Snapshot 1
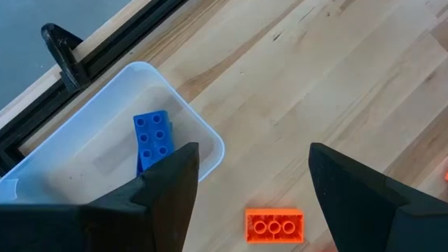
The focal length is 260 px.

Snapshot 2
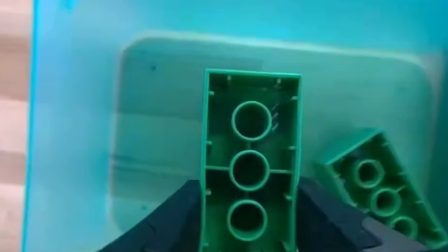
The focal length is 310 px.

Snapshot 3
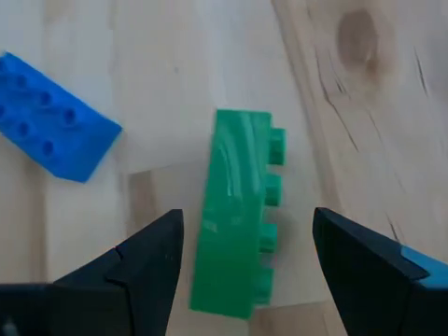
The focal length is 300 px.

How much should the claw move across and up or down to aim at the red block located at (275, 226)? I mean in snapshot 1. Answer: right 3.4 cm, then down 16.5 cm
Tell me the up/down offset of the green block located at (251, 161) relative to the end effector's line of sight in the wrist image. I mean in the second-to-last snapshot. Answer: up 1.2 cm
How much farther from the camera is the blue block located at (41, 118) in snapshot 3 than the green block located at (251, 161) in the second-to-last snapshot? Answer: 2.4 cm
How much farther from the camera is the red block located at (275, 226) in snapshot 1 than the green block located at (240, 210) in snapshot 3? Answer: 19.2 cm
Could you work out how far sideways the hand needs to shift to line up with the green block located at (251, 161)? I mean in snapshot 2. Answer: right 0.1 cm
